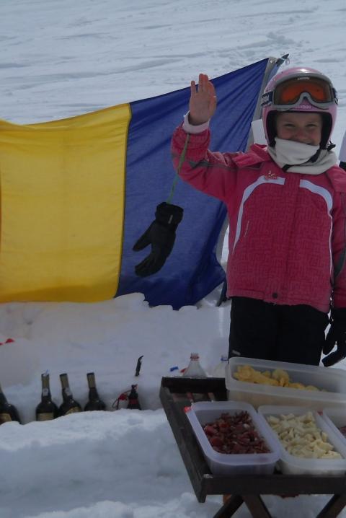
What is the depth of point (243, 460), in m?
1.943
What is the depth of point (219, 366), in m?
3.287
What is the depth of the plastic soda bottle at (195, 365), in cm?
353.1
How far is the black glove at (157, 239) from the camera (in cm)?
270.7
